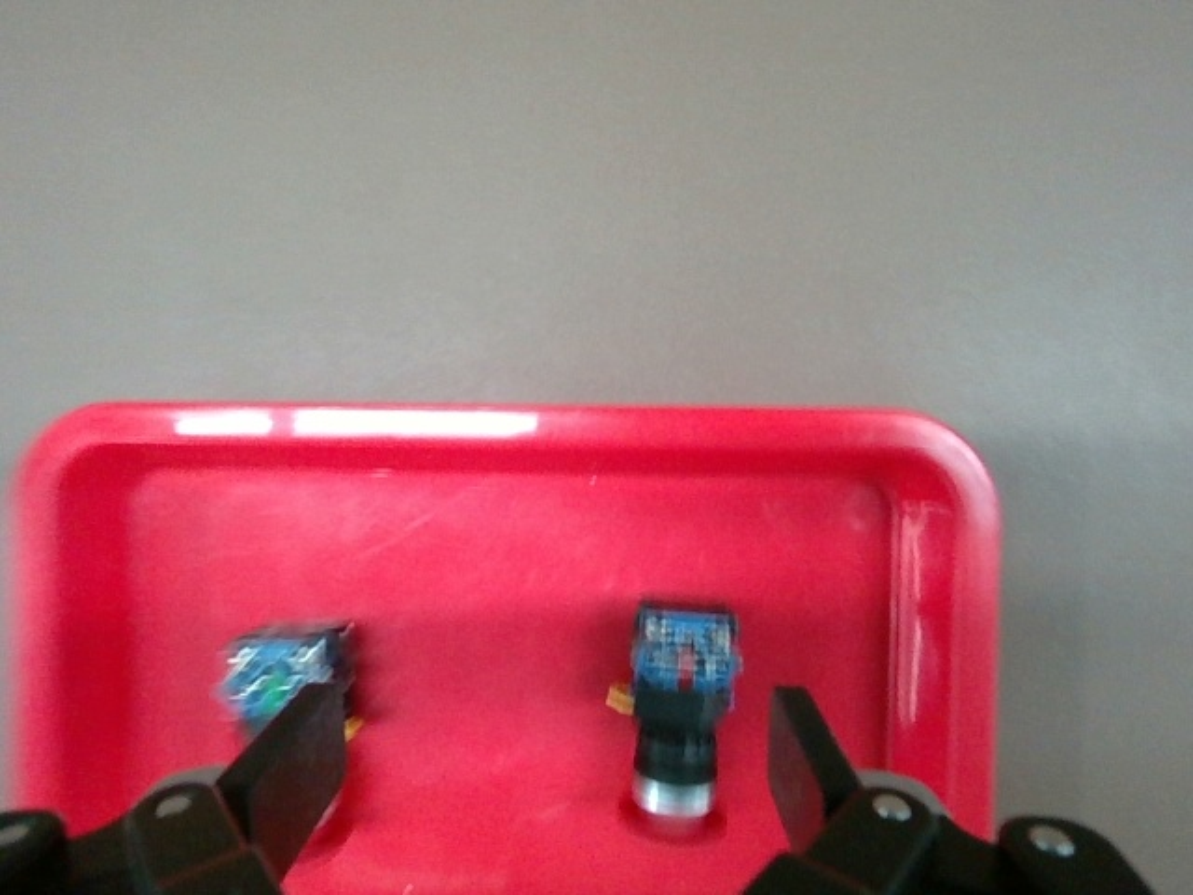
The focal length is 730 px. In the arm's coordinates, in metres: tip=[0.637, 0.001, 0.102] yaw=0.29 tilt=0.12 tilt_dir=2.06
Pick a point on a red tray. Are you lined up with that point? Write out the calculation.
Red tray: at (491, 541)
Where the gripper would land: (582, 628)
Offset right in the image ≈ -0.033 m
Offset up in the image ≈ 0.033 m
Image right, in the arm's axes = (cos(yaw), sin(yaw)) = (cos(0.29), sin(0.29)) = (0.958, 0.286)
Image up, in the arm's axes = (-sin(yaw), cos(yaw)) = (-0.286, 0.958)
Move = offset right * image right + offset up * image up = -0.033 * (0.958, 0.286) + 0.033 * (-0.286, 0.958) = (-0.041, 0.022) m
Target = tip + move = (0.637, 0.001) + (-0.041, 0.022) = (0.596, 0.023) m
Distance to move = sqrt((-0.041)^2 + 0.022^2) = 0.047 m
Lined up (within 0.02 m)? 0.047 >= 0.02, so no
